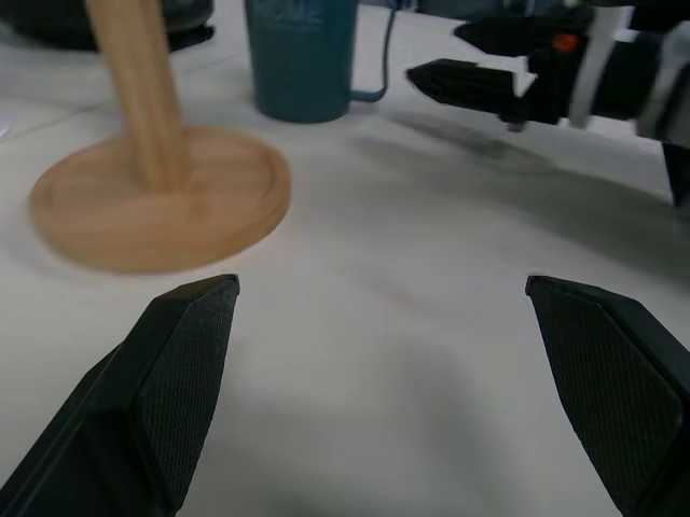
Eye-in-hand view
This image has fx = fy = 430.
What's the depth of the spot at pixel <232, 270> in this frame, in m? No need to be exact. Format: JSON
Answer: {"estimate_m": 0.19}
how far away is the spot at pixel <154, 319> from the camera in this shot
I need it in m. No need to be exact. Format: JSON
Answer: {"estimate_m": 0.07}
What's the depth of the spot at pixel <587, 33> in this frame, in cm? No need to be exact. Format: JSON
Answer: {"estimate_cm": 21}
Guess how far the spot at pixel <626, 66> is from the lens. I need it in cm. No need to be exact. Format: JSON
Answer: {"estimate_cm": 21}
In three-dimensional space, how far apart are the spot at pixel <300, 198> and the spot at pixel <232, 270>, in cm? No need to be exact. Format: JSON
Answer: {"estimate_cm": 7}
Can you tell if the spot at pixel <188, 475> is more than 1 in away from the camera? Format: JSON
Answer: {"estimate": true}
